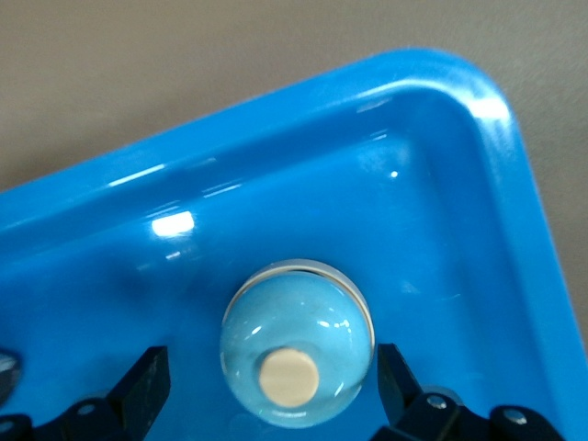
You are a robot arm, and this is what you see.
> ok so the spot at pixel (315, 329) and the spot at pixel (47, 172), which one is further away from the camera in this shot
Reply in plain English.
The spot at pixel (47, 172) is further away.
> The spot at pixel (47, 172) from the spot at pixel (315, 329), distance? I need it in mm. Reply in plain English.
That's roughly 148 mm.
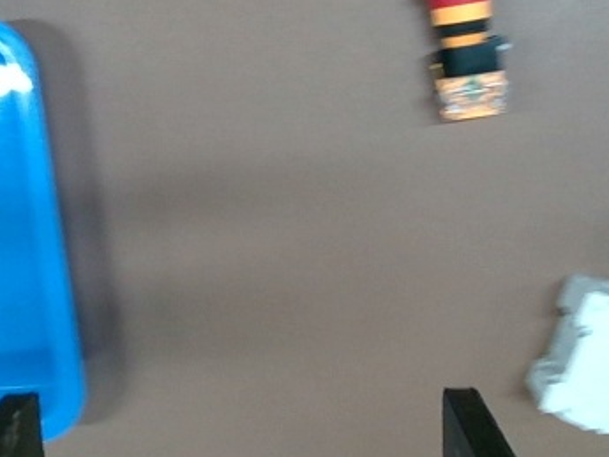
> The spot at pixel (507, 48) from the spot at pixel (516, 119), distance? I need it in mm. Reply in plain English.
That's roughly 41 mm.
